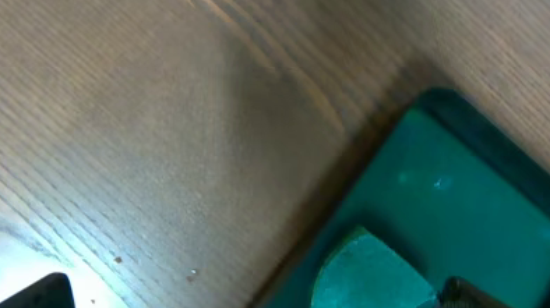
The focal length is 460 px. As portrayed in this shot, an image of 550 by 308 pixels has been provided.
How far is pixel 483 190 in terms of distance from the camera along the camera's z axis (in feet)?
1.115

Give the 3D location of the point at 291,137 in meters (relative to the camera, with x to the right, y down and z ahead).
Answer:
(0.011, -0.012, 0.316)

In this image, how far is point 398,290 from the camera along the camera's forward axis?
290mm

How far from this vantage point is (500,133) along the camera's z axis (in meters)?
0.310

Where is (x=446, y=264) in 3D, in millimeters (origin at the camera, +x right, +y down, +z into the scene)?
(122, 79, 331)

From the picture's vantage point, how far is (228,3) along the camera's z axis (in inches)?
12.28

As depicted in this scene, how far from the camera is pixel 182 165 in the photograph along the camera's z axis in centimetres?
30.0

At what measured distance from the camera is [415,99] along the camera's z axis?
335 mm

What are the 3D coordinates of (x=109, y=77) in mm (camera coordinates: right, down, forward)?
(-109, -51, 293)

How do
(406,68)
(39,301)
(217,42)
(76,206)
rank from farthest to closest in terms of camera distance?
(406,68) > (217,42) > (76,206) > (39,301)

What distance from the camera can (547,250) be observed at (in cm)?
34.9

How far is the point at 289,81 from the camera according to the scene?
31.8cm

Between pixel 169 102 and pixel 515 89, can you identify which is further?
pixel 515 89

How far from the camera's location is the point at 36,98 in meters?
0.282

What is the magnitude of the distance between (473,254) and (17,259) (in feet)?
1.017

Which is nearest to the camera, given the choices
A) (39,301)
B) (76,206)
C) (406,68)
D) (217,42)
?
(39,301)

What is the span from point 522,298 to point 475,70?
0.173m

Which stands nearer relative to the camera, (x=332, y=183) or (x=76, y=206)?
(x=76, y=206)

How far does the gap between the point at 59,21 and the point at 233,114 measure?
0.130 m

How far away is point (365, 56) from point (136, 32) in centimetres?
16.2

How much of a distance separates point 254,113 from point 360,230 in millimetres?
104

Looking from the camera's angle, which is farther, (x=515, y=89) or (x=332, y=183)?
(x=515, y=89)

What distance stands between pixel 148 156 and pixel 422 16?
0.741ft
